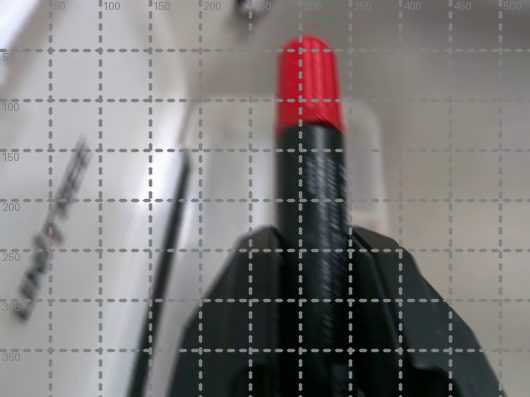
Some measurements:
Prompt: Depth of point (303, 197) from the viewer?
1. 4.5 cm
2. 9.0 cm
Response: 2.

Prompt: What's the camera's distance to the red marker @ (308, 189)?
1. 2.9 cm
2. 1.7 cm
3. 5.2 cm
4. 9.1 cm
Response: 4.

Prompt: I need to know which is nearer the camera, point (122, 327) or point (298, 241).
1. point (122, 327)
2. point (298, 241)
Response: 2.

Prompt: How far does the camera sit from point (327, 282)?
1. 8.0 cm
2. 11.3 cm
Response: 1.

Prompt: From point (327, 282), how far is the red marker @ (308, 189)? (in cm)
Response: 2.2 cm.

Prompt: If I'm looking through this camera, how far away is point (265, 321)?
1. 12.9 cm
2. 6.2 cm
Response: 2.

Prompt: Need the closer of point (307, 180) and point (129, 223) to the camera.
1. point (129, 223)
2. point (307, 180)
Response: 2.

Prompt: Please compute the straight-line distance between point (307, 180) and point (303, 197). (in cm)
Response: 0.5 cm.

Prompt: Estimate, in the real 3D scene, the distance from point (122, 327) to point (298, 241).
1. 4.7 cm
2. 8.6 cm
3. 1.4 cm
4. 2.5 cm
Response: 2.

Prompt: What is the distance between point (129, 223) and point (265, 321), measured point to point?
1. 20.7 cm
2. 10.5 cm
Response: 2.

